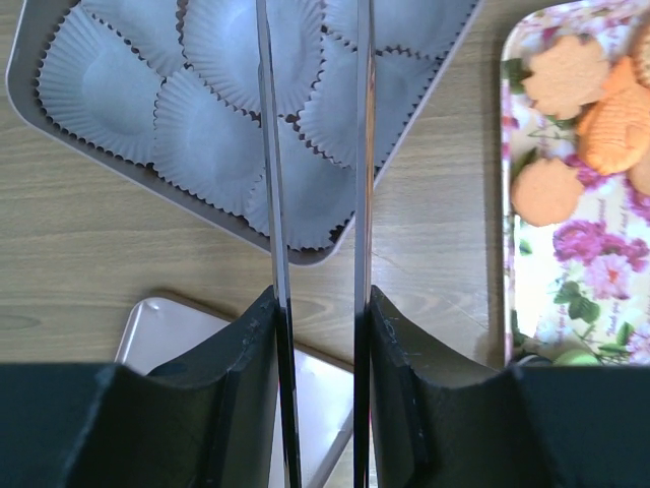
- in the photo, does the floral tray at (576, 297) have to go down or up to get to the orange cookie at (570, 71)?
- up
- Based on this photo, does the orange cookie appear left of the end effector? (Y/N)
- N
- Could you check whether the gripper is right or left of the floral tray at (576, 297) in this image?
- left
